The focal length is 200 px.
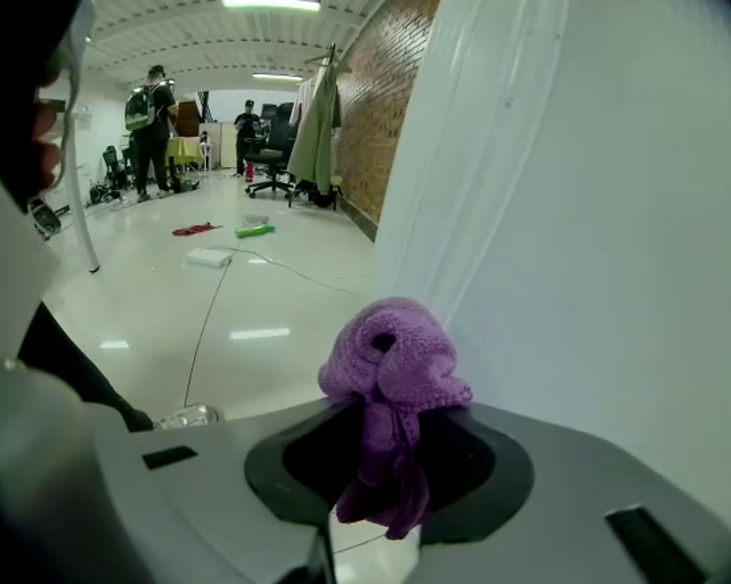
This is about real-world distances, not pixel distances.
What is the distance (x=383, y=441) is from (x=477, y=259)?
10.4 cm

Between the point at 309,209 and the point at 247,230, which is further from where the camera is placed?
the point at 309,209

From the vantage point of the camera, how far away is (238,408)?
35.5 cm

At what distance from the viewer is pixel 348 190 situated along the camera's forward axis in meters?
1.790

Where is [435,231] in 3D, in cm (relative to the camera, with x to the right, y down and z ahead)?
(3.6, -3.2, 9.7)

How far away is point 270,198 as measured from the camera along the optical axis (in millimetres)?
2043

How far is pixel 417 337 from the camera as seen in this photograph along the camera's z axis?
0.280 ft

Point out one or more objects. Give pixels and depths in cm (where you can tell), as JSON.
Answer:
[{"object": "white door", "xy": [651, 260]}, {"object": "purple cloth", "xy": [391, 380], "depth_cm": 8.8}]

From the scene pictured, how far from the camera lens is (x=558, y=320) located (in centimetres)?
4.6

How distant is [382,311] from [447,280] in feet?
0.118

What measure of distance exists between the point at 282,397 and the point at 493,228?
1.563 feet

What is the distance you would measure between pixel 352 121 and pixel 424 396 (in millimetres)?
2363

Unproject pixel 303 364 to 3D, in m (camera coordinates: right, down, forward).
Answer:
(-0.157, 0.180, 0.480)

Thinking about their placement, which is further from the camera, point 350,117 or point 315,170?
point 350,117

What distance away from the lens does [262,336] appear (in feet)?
1.736

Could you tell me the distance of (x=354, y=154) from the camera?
1.625 m

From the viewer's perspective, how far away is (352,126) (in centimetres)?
165.9
